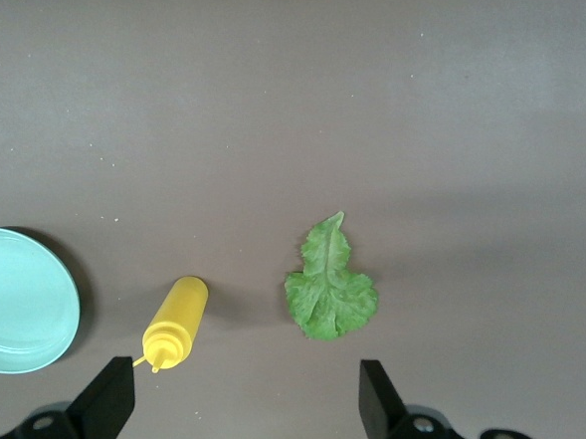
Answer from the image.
Suppose the arm on whichever side of the frame is closer handles the yellow squeeze bottle at (170,332). Is that the right-side arm?
A. no
B. yes
A.
With zero at the image's left edge, would a horizontal ruler reading at the leaf exceed one at the yellow squeeze bottle at (170,332)?
A. yes
B. no
A.
To get the leaf closer to the gripper, should someone slide it right or left in the camera image?
A. right
B. left
B.
